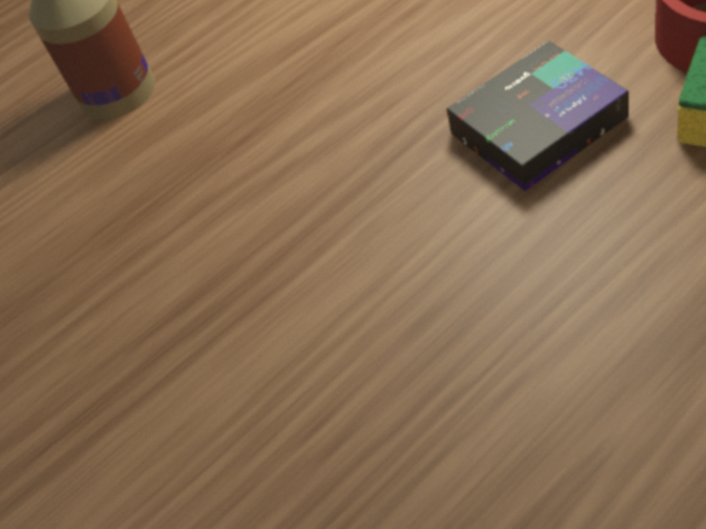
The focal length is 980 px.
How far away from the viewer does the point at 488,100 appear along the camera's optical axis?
0.640m

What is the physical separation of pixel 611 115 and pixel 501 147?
3.08 inches

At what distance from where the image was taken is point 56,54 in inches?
27.85

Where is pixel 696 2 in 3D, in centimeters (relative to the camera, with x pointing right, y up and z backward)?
(24.9, 19.0, -68.9)

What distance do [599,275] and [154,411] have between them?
27.2cm

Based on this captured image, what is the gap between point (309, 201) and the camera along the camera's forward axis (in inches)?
25.73

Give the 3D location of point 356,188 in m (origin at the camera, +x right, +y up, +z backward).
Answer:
(0.002, 0.051, -0.652)

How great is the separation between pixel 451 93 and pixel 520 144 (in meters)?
0.098

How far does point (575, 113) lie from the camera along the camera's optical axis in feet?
2.022

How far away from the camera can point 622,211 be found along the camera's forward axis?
1.942 feet

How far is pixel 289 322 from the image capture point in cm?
59.5

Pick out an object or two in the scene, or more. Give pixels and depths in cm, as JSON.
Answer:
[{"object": "bottle", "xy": [87, 36], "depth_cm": 69.3}, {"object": "box", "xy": [538, 114], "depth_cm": 62.3}]

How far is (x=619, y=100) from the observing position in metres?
0.620

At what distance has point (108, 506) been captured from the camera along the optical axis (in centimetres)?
54.5

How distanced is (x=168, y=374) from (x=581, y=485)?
0.250m
